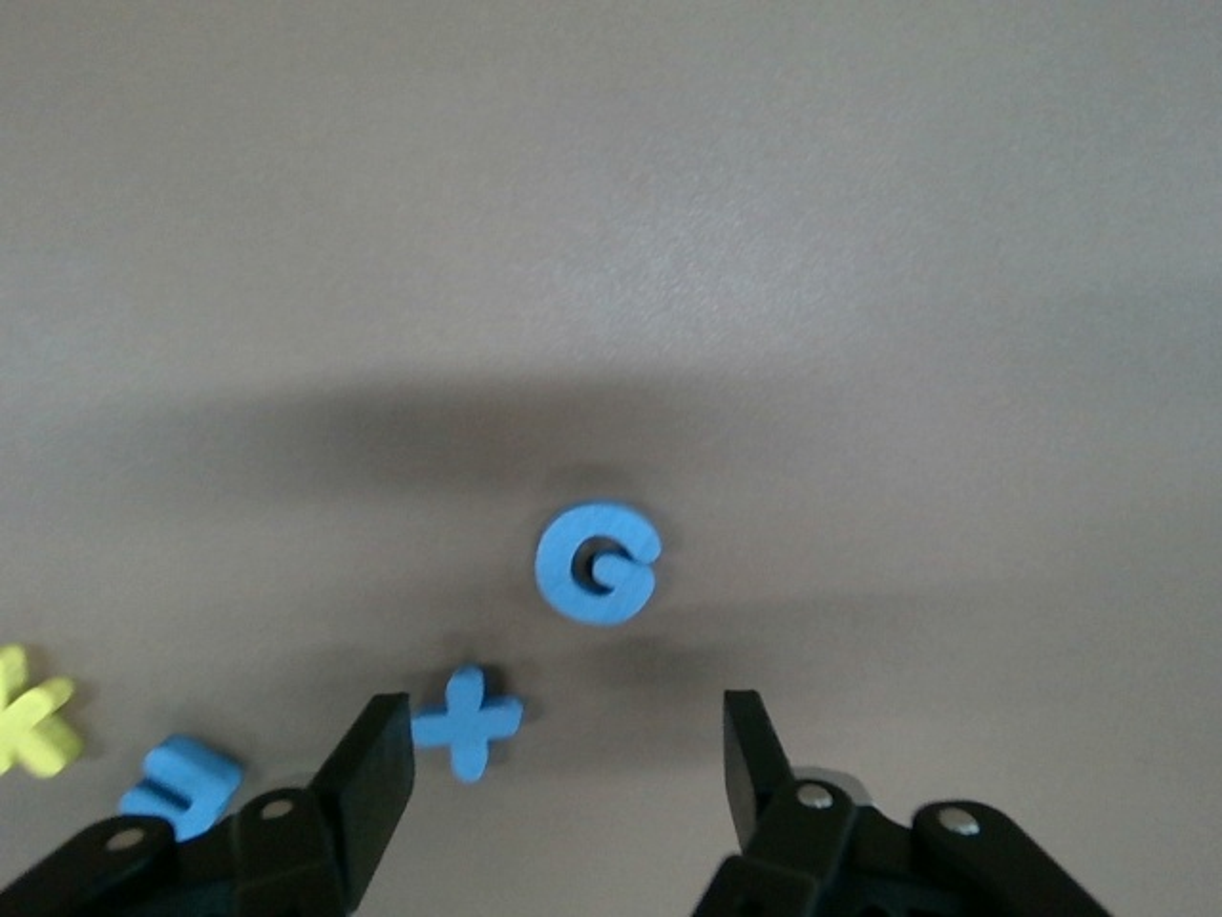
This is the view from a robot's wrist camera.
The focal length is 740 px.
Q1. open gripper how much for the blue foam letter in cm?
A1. ~3.1 centimeters

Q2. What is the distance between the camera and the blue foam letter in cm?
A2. ~19.1 centimeters

